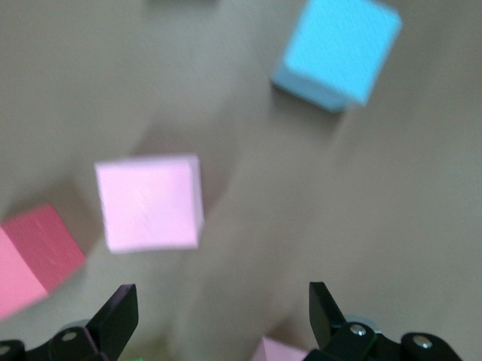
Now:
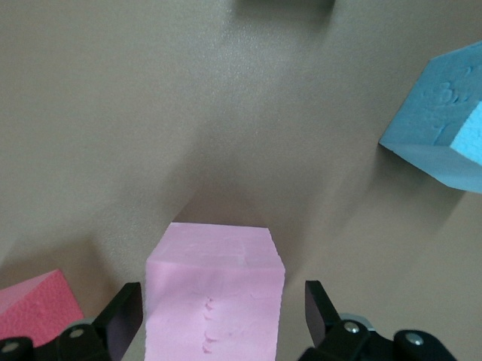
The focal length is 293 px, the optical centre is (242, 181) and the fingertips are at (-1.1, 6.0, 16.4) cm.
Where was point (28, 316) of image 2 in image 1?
[31, 230]
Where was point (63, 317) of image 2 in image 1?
[56, 234]
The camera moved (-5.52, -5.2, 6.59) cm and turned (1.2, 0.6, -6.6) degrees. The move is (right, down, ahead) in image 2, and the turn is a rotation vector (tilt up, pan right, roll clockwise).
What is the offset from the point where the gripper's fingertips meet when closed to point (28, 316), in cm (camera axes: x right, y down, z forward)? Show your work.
Match in image 1: (31, 230)
Lens distortion: small
Without the rotation = (31, 230) rotated by (-1.2, -0.6, 6.6) degrees = (21, 212)
Parallax in y = 212 − 316 = -104 px
Pixels from centre = 212 − 181 = 31 px
Depth = (focal length × move down − pixels from centre × move ahead) ÷ parallax = (293 × (-5.2) − 31 × 6.59) ÷ (-104) = (-1523.6 − 204.29) ÷ (-104) = -1727.89 ÷ (-104) = 16.6 cm
Right of the camera ≈ -12.3 cm
Down from the camera ≈ 7.7 cm
From the fingertips = (right, down, depth) − fingertips = (-12.3, 7.7, 16.6) − (-1.1, 6.0, 16.4) = (-11.2, 1.7, 0.2) cm
Would the fingertips close on that exact spot? no
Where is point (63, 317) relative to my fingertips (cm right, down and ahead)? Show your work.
Match in image 1: (56, 234)
Lens distortion: small
Without the rotation = (56, 234) rotated by (-1.2, -0.6, 6.6) degrees = (46, 219)
Parallax in y = 219 − 317 = -98 px
Pixels from centre = 219 − 181 = 38 px
Depth = (focal length × move down − pixels from centre × move ahead) ÷ parallax = (293 × (-5.2) − 38 × 6.59) ÷ (-98) = (-1523.6 − 250.42) ÷ (-98) = -1774.02 ÷ (-98) = 18.1 cm
Right of the camera ≈ -11.2 cm
Down from the camera ≈ 8.6 cm
From the fingertips = (right, down, depth) − fingertips = (-11.2, 8.6, 18.1) − (-1.1, 6.0, 16.4) = (-10.1, 2.6, 1.7) cm
Would the fingertips close on that exact spot? no
